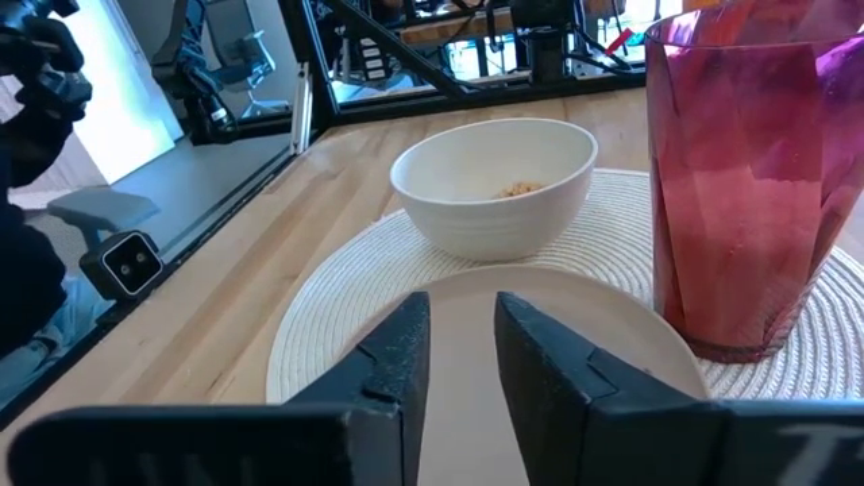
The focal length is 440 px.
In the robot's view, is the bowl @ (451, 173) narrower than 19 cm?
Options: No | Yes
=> Yes
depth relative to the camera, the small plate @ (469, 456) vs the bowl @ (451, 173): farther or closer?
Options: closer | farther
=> closer
